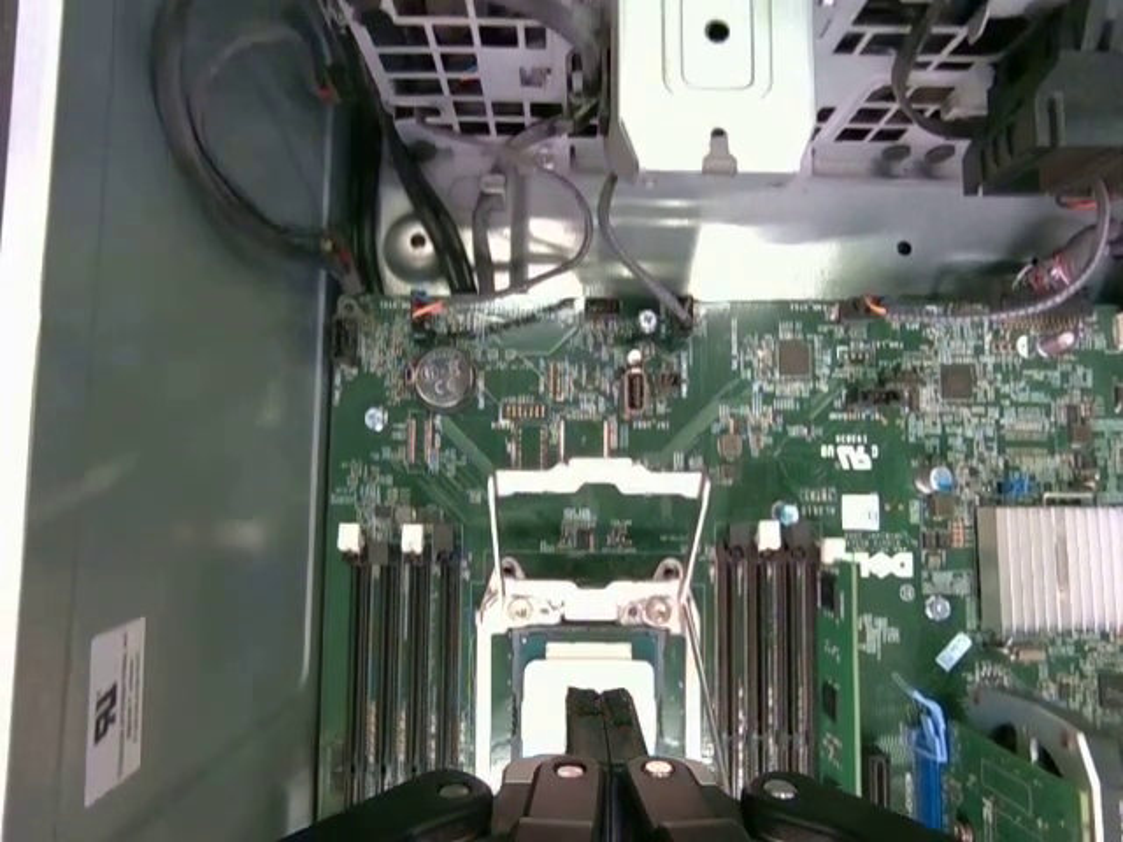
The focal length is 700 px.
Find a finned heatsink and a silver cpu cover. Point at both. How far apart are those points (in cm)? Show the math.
Finned heatsink: at (1050, 570), depth ≈ 23.0 cm
Silver cpu cover: at (585, 609), depth ≈ 23.1 cm
Difference in the image plane ≈ 15.6 cm
Depth difference = 23.1 − 23.0 = 0.1 cm
Distance = √(difference in the image plane² + depth difference²) = √(15.6² + 0.1²) = 15.6 cm
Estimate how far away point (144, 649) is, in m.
0.138
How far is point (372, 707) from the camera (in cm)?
23.3
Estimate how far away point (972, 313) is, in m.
0.246
